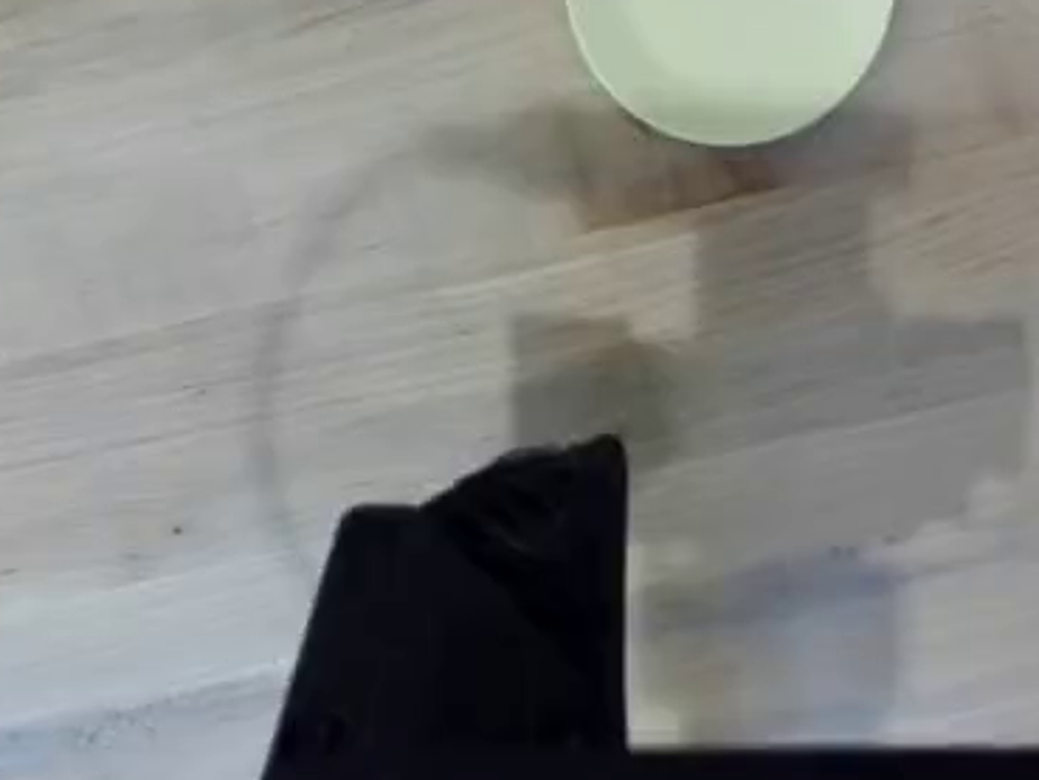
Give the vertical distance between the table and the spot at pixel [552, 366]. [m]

0.000

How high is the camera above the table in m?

0.379

